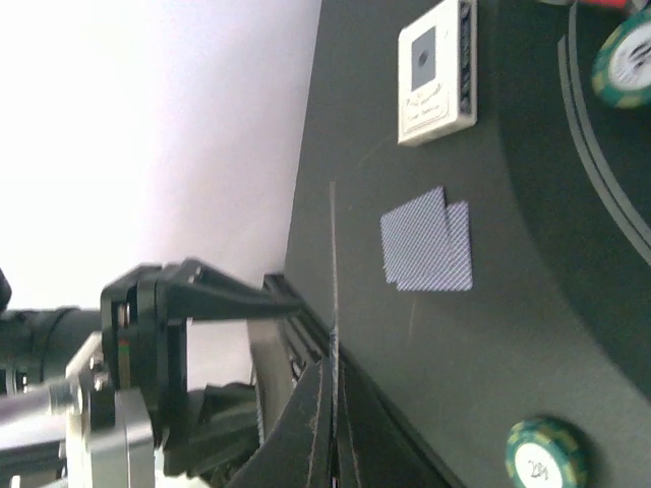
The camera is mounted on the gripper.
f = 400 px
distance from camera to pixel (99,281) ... 580 mm.
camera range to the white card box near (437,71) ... 280 mm.
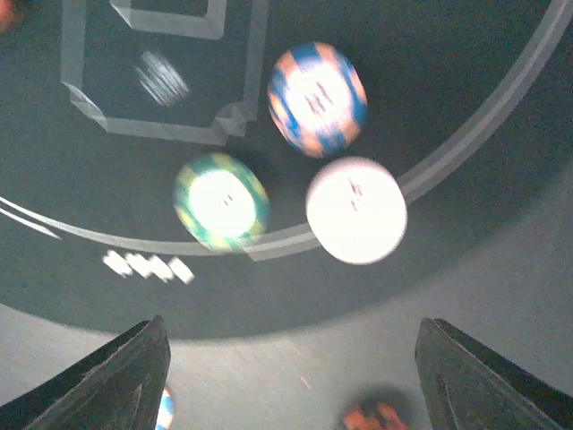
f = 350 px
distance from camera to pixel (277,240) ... 180 mm.
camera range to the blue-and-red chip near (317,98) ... 158 mm.
